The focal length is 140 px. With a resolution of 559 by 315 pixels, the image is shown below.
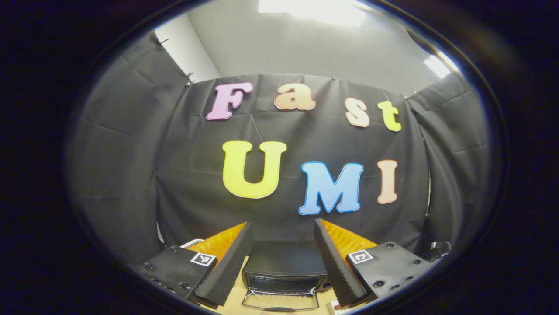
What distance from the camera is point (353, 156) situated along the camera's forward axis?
72.4cm

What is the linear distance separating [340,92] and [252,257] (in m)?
1.183

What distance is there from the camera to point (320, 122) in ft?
2.493

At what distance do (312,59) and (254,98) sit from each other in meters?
1.709

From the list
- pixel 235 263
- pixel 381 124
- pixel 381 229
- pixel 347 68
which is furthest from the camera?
pixel 347 68

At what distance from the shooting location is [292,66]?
1.813 metres

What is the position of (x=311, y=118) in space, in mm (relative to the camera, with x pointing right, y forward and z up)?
(182, 764, 273)

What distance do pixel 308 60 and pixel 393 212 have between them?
2433 millimetres

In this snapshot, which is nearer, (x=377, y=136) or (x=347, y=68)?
(x=377, y=136)

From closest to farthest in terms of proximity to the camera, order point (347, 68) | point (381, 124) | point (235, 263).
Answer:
point (235, 263) → point (381, 124) → point (347, 68)

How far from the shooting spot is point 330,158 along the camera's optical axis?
2.372 ft

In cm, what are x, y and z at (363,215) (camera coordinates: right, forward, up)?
(48.1, 64.7, -35.8)

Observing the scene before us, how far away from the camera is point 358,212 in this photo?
65.1 centimetres

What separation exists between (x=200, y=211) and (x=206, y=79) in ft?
7.202

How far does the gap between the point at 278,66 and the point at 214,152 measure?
207.9 cm

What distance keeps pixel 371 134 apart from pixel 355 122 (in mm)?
140

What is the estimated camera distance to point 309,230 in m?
0.648

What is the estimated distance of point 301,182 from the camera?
70.0 centimetres

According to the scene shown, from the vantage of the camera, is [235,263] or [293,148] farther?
[293,148]

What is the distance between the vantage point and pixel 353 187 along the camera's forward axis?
684mm

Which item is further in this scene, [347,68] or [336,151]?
[347,68]

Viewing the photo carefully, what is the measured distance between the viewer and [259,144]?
2.448 ft

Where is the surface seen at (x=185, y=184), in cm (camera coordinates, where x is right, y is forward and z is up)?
(-56.1, 68.5, -16.2)
